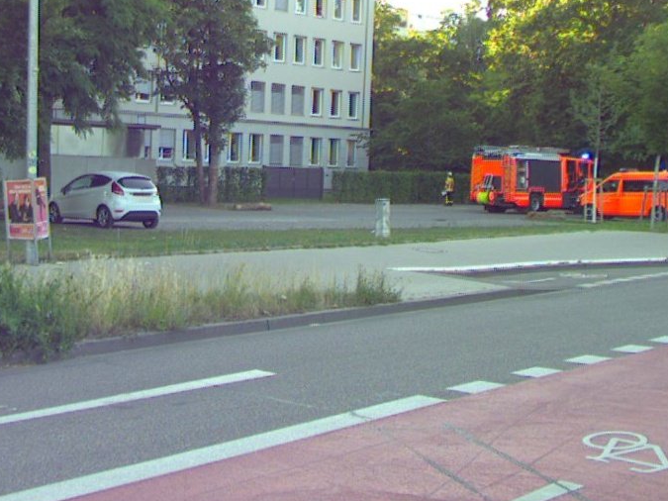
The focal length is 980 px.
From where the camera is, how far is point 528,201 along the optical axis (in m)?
51.1

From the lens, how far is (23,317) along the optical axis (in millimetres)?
8344

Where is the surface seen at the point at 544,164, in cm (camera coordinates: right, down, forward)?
(988, -409, 5159)

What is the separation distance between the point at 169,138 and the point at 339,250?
40.6 meters

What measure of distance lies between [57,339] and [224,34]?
3362 centimetres

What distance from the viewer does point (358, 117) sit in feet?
228

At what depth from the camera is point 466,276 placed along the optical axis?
16013 millimetres

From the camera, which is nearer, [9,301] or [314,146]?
[9,301]

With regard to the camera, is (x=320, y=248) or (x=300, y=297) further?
(x=320, y=248)

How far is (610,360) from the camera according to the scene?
9.41 metres

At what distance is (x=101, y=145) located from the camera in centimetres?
4334

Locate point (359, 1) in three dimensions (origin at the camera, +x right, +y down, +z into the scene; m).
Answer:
(1.62, -16.53, 69.38)

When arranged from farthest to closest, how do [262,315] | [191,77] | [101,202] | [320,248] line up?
[191,77] > [101,202] > [320,248] > [262,315]

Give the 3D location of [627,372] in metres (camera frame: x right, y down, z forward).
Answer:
(2.31, 0.94, 8.89)

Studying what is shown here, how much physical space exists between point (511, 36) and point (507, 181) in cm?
2811

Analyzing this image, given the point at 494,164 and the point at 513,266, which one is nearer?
the point at 513,266

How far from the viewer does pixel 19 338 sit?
823 cm

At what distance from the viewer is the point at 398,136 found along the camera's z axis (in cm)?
6360

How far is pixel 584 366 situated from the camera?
9053 millimetres

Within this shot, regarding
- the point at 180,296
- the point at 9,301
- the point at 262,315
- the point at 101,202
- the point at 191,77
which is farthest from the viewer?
the point at 191,77

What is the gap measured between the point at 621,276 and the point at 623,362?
30.3ft

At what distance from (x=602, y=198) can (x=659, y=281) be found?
26.9 meters

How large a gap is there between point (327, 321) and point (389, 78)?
69273mm
